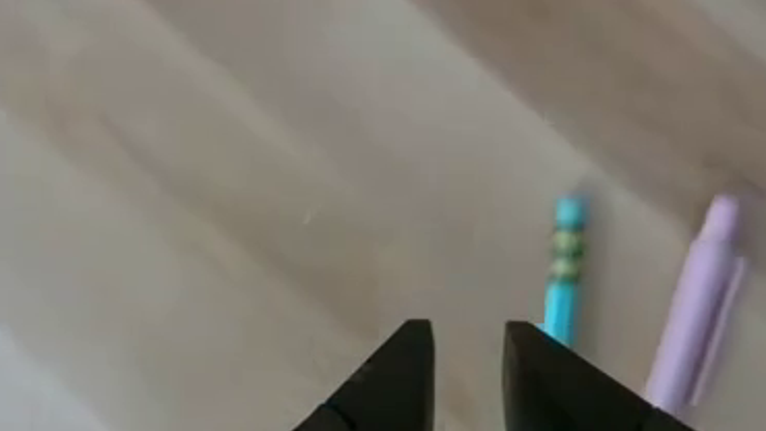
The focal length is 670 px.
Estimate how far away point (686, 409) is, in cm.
16.6
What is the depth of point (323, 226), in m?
0.170
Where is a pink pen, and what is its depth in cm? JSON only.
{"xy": [713, 266], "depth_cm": 16.0}
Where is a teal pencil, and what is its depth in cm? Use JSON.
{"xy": [570, 210], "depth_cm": 16.3}
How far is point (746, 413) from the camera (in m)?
0.166
